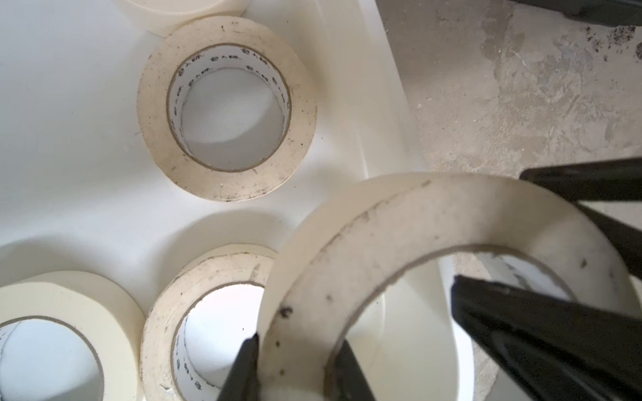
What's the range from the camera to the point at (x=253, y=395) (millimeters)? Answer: Approximately 79 mm.
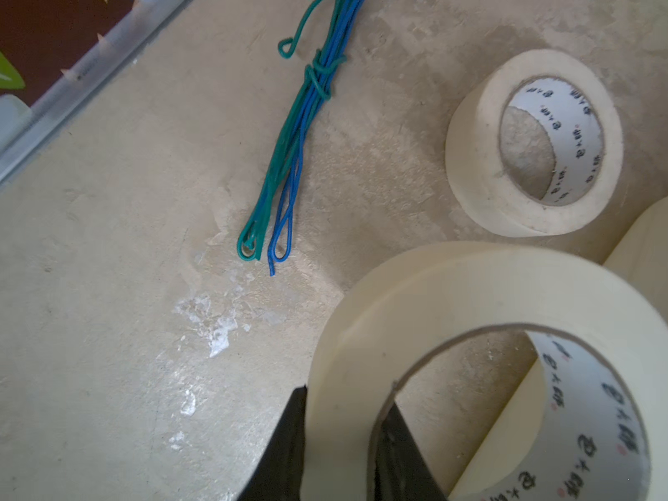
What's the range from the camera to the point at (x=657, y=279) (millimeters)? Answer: Approximately 160 mm.
